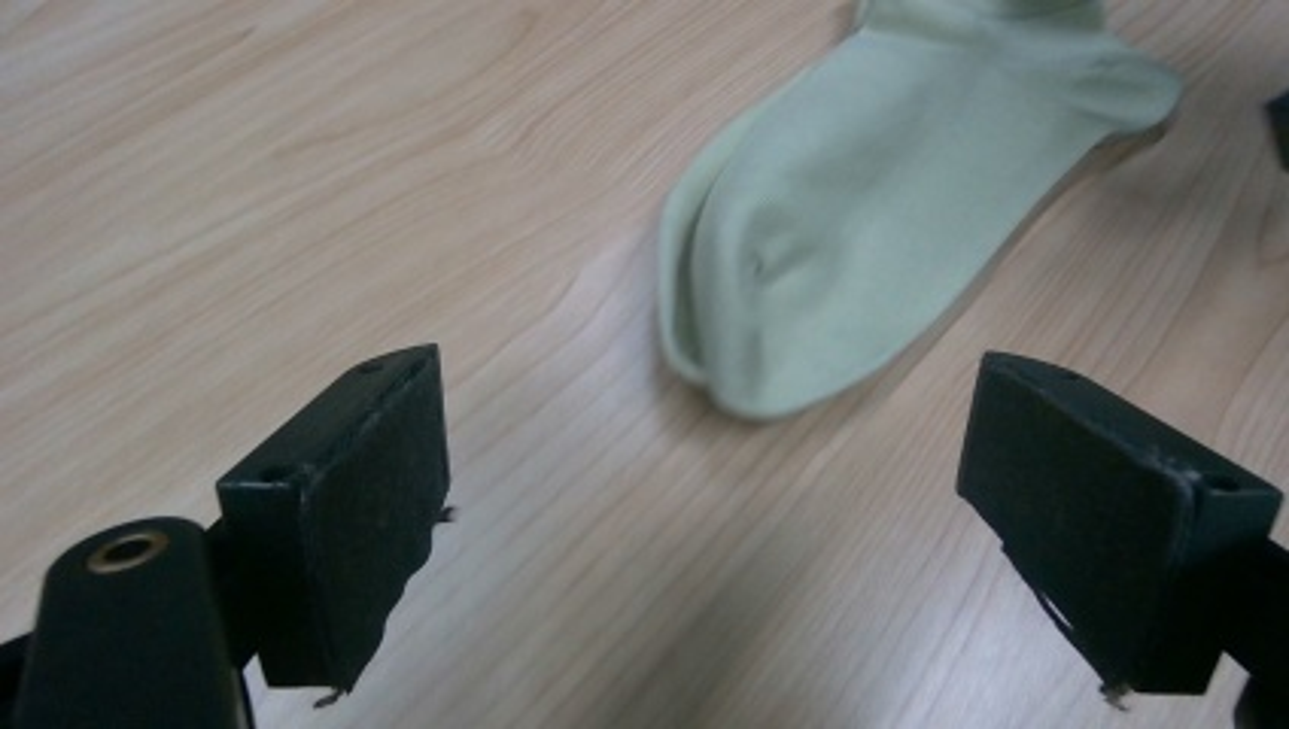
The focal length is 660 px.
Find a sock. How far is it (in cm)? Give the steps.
Location: (846, 205)
Endpoints: (797, 78), (974, 278)
Apparent size = sqrt((974 - 797)^2 + (278 - 78)^2) = 267 px
Physical size: about 7.7 cm
Distance from the camera = focal length * physical size / apparent size = 660 * 7.7 / 267 = 19.0 cm
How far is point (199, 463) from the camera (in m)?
0.15
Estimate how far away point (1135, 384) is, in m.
0.16
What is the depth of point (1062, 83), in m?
0.21
